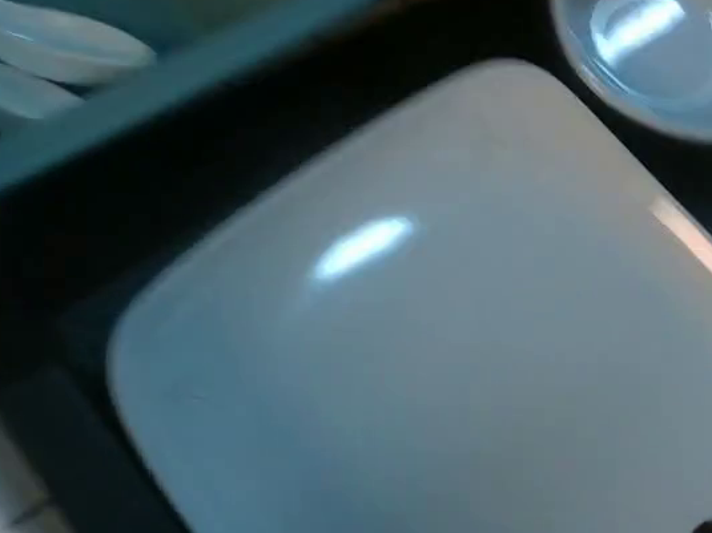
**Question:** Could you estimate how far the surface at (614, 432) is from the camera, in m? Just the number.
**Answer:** 0.449

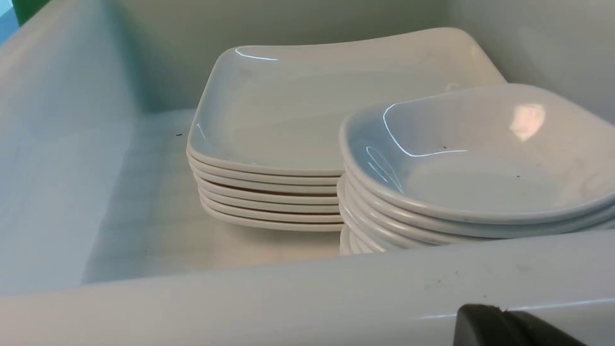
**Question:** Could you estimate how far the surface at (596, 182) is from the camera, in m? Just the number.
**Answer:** 0.259

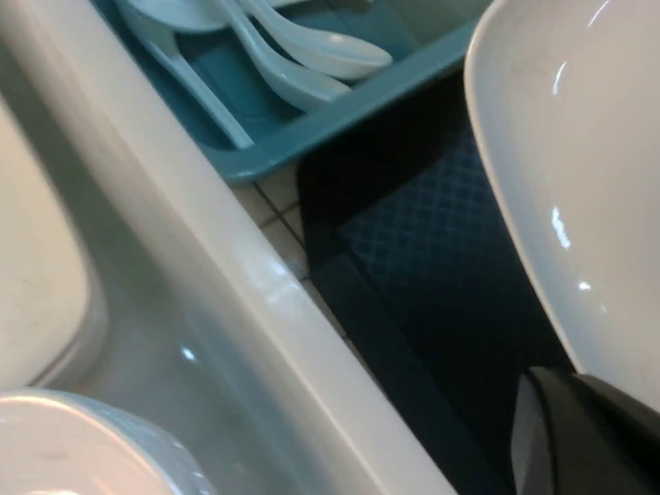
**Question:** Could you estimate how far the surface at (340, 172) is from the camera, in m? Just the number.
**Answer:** 0.368

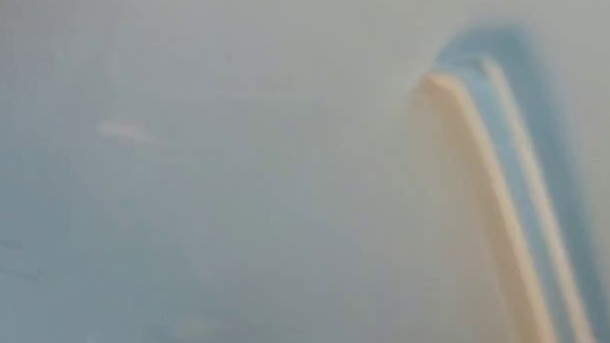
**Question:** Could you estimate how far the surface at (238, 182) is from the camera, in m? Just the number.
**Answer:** 0.199

